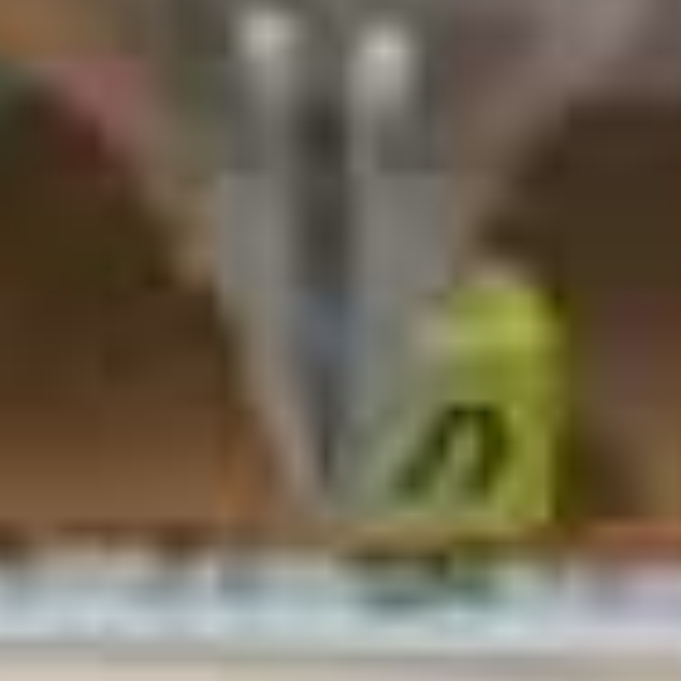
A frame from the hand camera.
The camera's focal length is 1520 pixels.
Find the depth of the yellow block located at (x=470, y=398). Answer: About 22.4 cm.
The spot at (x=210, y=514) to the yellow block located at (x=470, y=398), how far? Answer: ~4.9 cm
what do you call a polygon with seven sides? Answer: a heptagon
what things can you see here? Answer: gripper jaws, a block, a brown surface, a speckled pale strip
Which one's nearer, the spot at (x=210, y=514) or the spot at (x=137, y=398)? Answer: The spot at (x=210, y=514), I think.
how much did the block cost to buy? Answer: i can't tell what the block cost from a photo.
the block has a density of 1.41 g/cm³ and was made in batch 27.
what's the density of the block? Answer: the block's density is 1.41 g/cm³.
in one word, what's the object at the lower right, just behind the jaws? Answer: block
